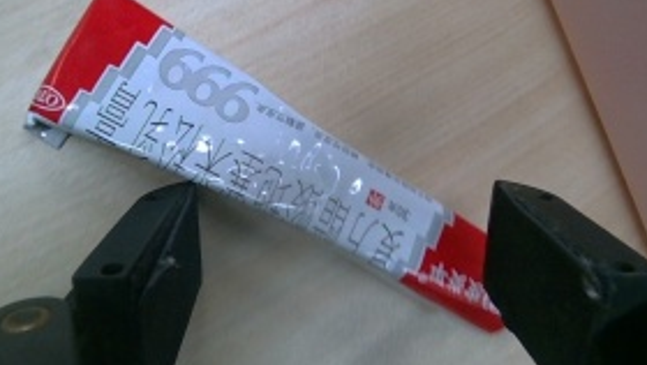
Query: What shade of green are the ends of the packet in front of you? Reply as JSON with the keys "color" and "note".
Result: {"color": "red", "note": "The ends are red, not green."}
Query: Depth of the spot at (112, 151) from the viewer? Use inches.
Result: about 4 inches
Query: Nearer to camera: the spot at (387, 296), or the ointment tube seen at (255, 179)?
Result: the ointment tube seen at (255, 179)
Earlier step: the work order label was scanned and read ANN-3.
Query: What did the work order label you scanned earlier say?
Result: ANN-3
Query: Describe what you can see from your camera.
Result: A red and silvery-white tube with Chinese writing lies diagonally on a pale wood-grain surface. My black gripper fingers show at the lower left and lower right, and part of a flat pinkish-brown surface is visible at the right edge.
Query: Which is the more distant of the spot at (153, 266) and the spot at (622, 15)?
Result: the spot at (622, 15)
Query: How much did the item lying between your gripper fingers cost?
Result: Can't tell from the photo.
